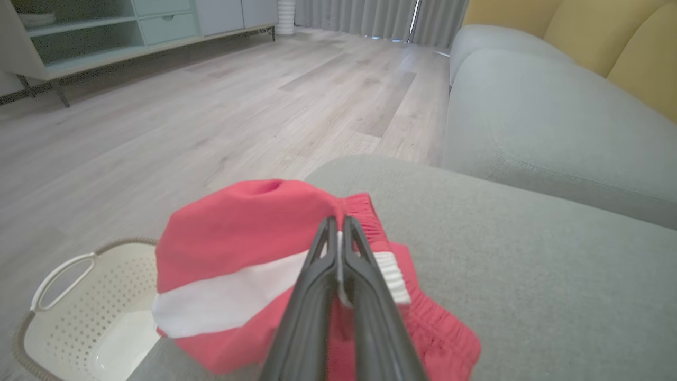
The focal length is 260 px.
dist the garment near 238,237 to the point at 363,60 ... 8 ft
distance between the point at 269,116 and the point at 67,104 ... 3 ft
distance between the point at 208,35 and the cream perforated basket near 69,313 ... 7 ft
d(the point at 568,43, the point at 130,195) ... 8 ft
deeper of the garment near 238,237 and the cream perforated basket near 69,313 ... The cream perforated basket
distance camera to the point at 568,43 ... 5 ft
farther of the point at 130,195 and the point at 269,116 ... The point at 269,116
